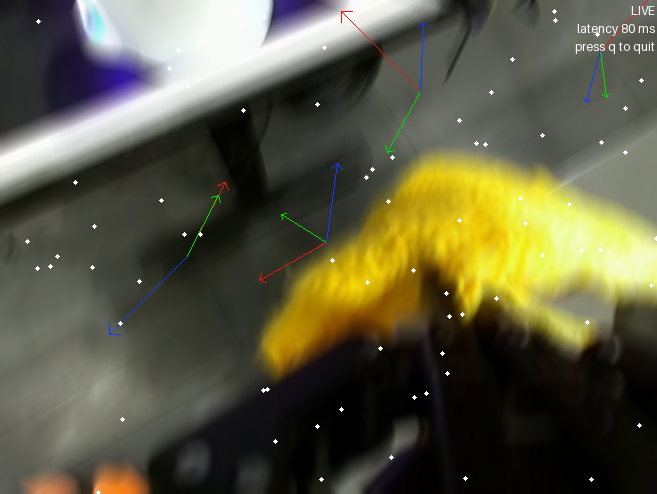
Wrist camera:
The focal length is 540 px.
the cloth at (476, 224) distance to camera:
0.16 metres.
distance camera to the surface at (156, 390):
1.21 metres.
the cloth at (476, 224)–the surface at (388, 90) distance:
1.29 metres.
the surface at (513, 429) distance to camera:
0.09 metres.
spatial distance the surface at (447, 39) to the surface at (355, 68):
0.85 metres.
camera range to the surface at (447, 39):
1.42 metres.
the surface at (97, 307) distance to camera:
1.25 metres.
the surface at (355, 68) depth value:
0.69 metres.
